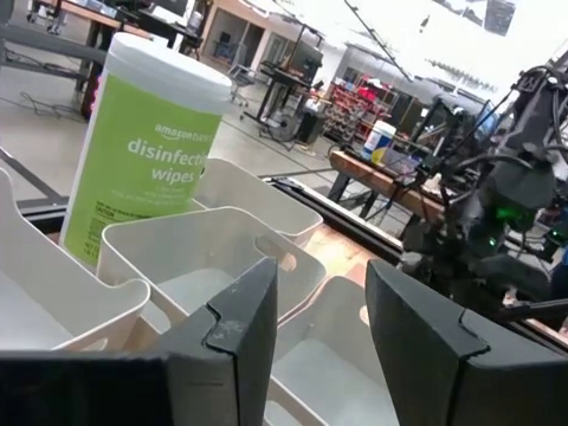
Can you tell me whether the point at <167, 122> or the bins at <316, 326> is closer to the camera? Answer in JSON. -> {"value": "point at <167, 122>"}
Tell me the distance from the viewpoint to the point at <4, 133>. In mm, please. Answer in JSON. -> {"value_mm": 2480}
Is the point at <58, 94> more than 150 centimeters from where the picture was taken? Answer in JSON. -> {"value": true}
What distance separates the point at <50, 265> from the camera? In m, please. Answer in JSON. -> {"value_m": 0.291}
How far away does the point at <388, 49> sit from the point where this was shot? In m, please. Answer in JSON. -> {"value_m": 4.750}
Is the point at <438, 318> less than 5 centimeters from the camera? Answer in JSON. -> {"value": false}
